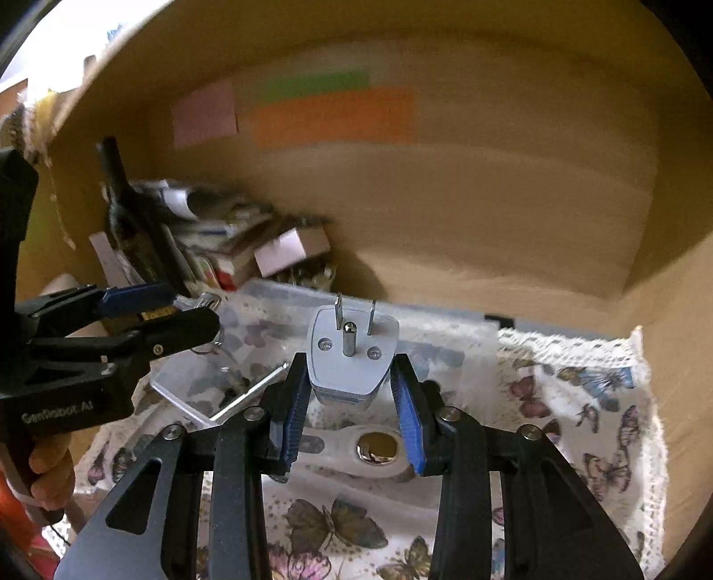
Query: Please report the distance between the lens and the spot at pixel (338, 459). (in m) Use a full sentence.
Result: The depth at the spot at pixel (338, 459) is 0.172m.
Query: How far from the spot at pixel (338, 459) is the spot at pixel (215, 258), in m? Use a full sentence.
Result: As the crow flies, the spot at pixel (215, 258) to the spot at pixel (338, 459) is 0.263m.
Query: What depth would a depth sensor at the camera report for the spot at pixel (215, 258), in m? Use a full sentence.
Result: The spot at pixel (215, 258) sits 0.307m from the camera.
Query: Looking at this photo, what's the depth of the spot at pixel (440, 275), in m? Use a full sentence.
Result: From the lens, the spot at pixel (440, 275) is about 0.343m away.
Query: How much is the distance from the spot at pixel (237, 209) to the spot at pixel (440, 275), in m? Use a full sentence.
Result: Going straight from the spot at pixel (237, 209) to the spot at pixel (440, 275) covers 0.283m.
